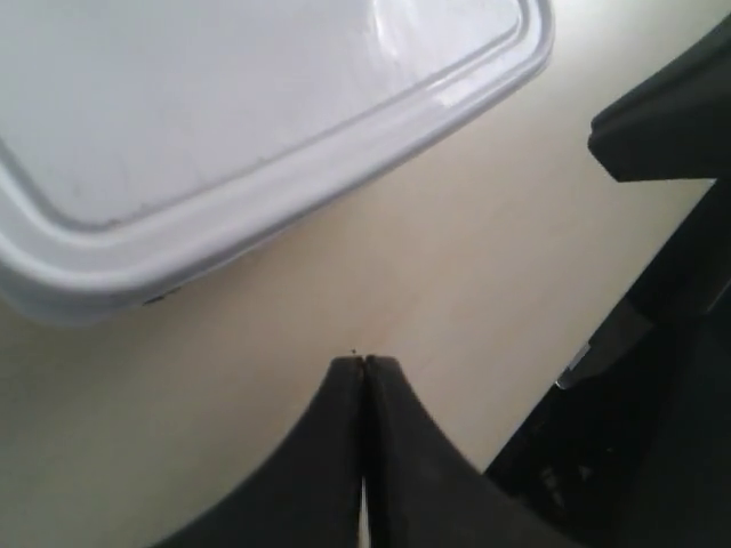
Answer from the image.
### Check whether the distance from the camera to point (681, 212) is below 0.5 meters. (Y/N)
Y

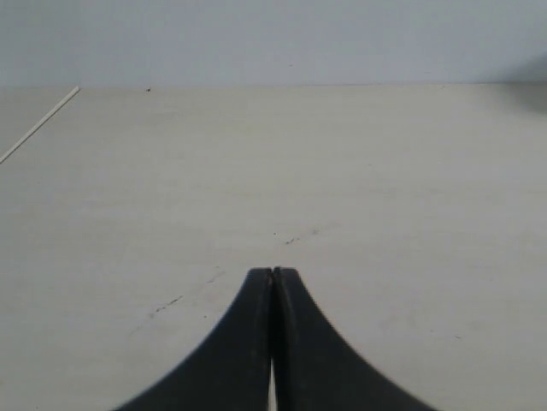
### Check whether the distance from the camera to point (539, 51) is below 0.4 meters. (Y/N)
N

